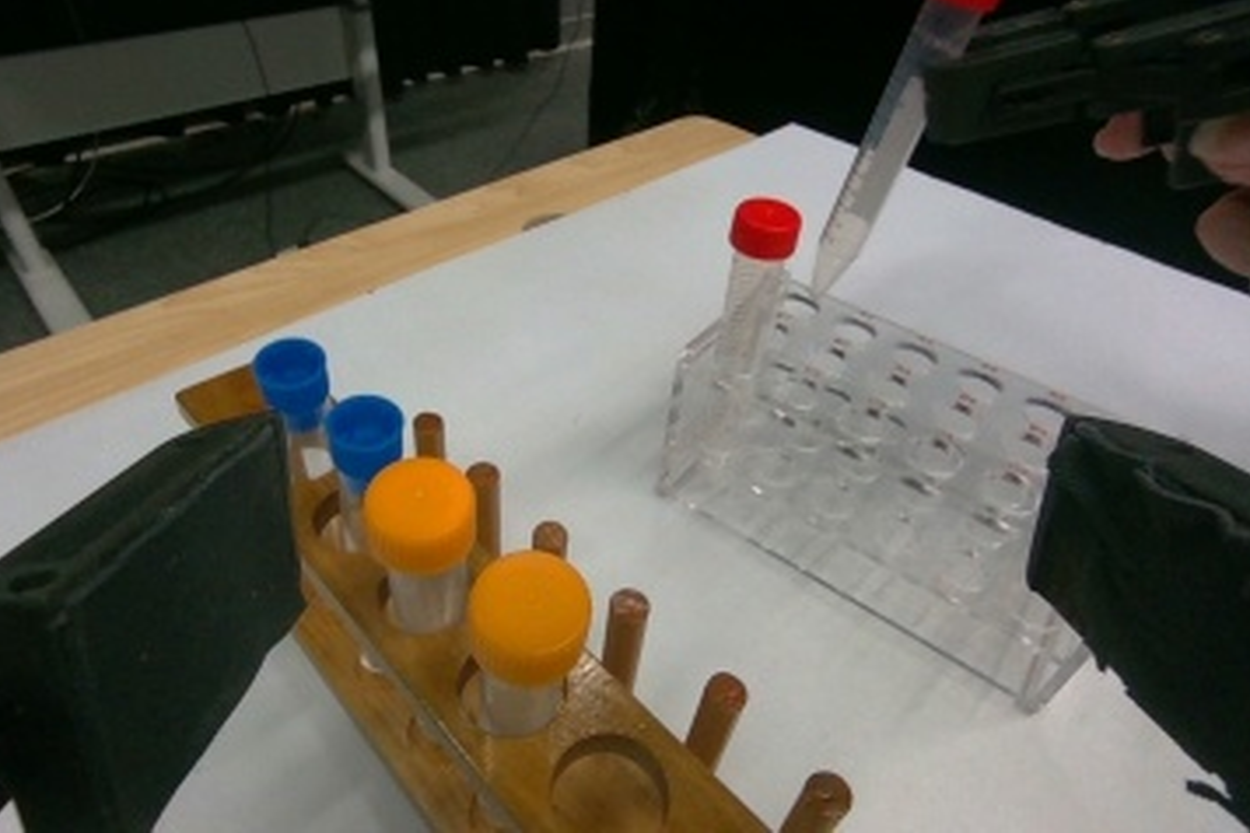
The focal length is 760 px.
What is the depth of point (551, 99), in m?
2.351
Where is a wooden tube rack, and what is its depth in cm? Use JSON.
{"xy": [603, 771], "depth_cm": 15.2}
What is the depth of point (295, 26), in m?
1.578
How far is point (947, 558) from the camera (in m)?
0.247
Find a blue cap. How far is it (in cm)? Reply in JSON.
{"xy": [365, 421], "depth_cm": 16.5}
